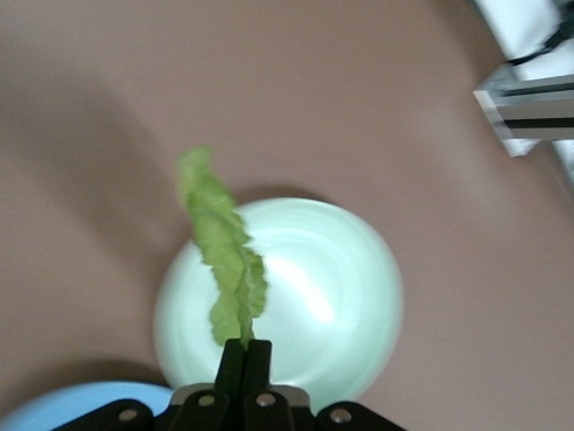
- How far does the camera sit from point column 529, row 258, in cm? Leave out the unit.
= 46.2
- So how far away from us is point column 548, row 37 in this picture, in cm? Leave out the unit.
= 42.4
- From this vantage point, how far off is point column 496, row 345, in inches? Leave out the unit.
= 18.4
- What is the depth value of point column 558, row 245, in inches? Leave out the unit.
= 18.6
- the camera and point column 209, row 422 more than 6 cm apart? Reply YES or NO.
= YES
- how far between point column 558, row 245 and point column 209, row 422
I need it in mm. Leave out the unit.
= 471
